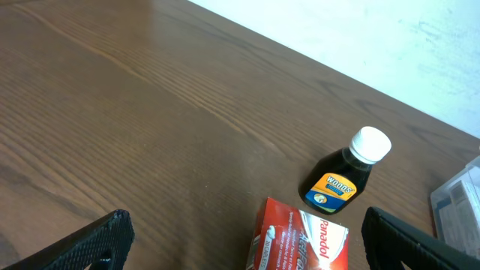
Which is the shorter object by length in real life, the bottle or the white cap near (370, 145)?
the white cap
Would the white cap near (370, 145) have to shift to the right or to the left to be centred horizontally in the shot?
left
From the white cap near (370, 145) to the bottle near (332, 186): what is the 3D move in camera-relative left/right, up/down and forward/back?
left 0.8 in, then down 1.7 in, then forward 1.4 in
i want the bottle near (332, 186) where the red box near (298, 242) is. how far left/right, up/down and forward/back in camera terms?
left 1.7 in, then down 1.6 in, then back 1.5 in
